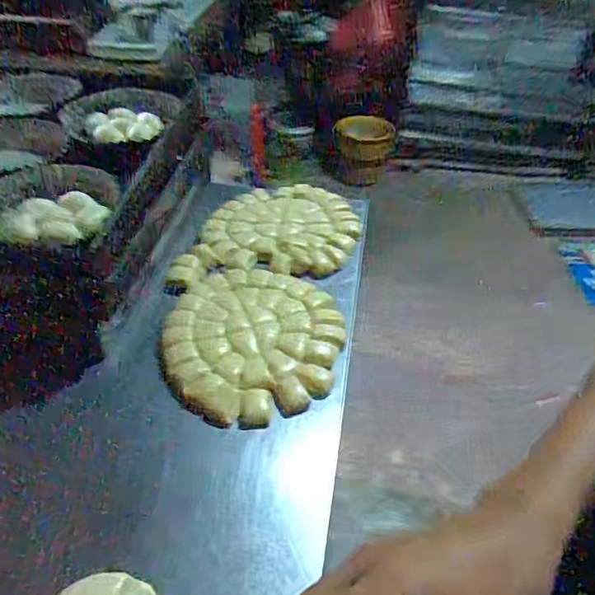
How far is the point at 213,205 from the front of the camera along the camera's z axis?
0.86 metres

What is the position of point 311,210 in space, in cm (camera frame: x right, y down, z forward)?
(2.3, -14.1, 86.6)

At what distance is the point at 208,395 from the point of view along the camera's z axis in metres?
0.59

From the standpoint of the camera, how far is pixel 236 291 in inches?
28.03

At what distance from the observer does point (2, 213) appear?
2.073 feet

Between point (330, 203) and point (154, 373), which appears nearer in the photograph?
point (154, 373)

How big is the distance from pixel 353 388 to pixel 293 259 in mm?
241

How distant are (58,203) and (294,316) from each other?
325 millimetres

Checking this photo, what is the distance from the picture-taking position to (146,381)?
1.919 feet

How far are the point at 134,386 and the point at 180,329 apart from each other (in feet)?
0.33

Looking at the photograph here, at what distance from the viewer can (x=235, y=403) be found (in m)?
0.59

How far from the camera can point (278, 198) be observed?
0.89 meters

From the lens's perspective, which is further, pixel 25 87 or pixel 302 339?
pixel 25 87

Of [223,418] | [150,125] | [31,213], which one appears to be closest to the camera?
[223,418]

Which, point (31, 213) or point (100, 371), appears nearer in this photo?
point (100, 371)

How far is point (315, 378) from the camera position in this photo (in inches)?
24.41

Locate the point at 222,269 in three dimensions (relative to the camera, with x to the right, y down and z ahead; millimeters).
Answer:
(-108, -41, 763)

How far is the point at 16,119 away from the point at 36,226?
0.23 meters

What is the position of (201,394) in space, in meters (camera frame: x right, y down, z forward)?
(-0.107, 0.107, 0.594)

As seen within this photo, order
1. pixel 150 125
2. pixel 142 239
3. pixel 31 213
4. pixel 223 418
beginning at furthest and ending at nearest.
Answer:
pixel 150 125 → pixel 142 239 → pixel 31 213 → pixel 223 418

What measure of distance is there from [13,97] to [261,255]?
16.31 inches

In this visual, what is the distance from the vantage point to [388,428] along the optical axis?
60.3 centimetres

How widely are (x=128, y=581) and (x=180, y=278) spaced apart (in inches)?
15.23
